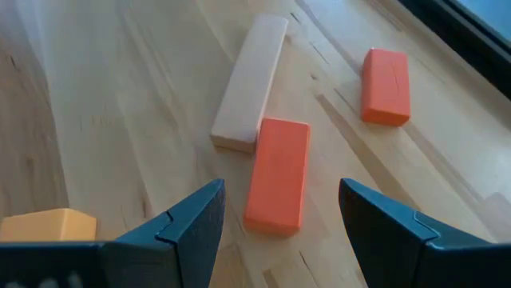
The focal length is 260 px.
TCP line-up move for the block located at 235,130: 3 cm left, 0 cm up
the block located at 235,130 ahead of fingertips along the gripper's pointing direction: 7 cm
